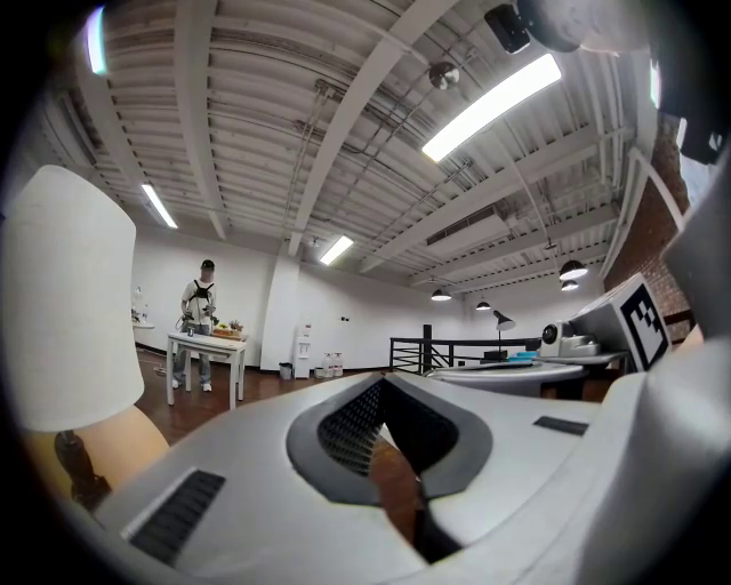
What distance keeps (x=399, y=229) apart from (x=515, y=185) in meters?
1.939

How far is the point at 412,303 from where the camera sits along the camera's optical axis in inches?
204.27

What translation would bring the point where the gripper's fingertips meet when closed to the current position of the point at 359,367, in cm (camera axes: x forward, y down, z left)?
(371.9, 187.7, 43.6)

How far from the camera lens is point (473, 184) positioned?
1884 mm

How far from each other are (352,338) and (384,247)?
2201mm

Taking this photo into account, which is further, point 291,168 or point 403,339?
point 403,339

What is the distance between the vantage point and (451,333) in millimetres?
5709

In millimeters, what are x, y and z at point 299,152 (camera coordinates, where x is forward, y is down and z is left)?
(1555, -1513, 877)

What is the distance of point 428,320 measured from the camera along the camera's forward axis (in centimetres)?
549.3

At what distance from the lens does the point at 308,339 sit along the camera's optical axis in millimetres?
3082

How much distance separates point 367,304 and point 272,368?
2.555 m

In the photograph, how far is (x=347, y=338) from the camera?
3833 mm

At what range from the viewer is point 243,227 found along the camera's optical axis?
114.44 inches

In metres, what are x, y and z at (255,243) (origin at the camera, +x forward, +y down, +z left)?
(3.088, -0.880, 2.543)

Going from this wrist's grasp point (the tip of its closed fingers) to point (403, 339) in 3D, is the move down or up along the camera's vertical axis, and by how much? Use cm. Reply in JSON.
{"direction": "down", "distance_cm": 89.6}

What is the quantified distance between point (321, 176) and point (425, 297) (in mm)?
4797

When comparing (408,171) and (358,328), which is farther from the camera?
(358,328)

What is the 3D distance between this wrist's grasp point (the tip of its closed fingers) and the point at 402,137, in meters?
2.048

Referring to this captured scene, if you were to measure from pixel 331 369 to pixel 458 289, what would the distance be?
4264 millimetres

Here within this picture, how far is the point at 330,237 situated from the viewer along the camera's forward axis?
3329 mm

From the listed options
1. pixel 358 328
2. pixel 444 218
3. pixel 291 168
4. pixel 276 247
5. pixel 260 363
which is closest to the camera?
pixel 291 168

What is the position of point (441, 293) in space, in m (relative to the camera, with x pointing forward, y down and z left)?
(3.892, 0.165, -1.506)

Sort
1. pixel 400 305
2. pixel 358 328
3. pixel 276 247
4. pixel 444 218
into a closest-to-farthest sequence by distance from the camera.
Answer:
1. pixel 444 218
2. pixel 276 247
3. pixel 358 328
4. pixel 400 305

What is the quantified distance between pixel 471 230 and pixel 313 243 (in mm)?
2515

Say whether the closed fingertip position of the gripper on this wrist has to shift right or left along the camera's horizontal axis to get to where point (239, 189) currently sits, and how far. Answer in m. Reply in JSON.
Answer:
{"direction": "left", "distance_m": 2.068}

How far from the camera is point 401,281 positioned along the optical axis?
16.660 ft
